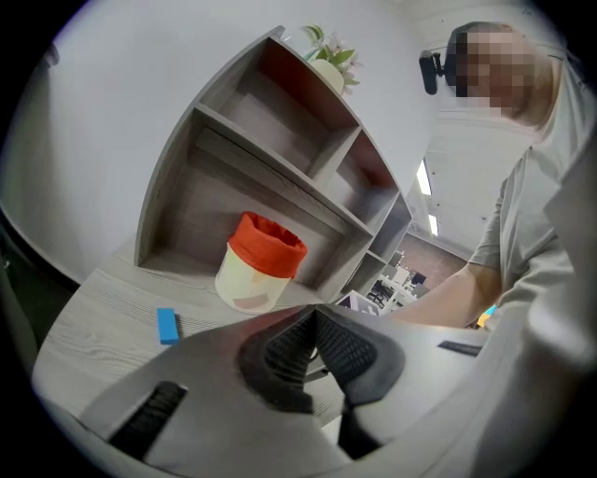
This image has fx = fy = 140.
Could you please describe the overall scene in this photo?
A gripper with dark, textured fingers reaches over a light wood-effect desk with a shelving unit at the back. A cream basket with a folded fabric rim and a small block sit on the desk, and a plant with flowers stands on top of the shelves. A person in a light short-sleeved top is on the right, with their face pixelated.
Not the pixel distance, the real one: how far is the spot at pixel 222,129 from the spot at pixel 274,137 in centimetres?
15.8 centimeters.
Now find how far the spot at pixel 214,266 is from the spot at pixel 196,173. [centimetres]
26.9 centimeters.
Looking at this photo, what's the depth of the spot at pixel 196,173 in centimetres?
28.3 centimeters.
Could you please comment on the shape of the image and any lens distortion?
Strong fisheye distortion with dark corners.
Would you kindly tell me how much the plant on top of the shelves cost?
I'm sorry, but the photo can't show what the plant cost.
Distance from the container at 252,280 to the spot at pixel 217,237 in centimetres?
19.2 centimeters.
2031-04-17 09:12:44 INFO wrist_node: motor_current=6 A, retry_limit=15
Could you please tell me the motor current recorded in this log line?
The motor current recorded is 6 A.
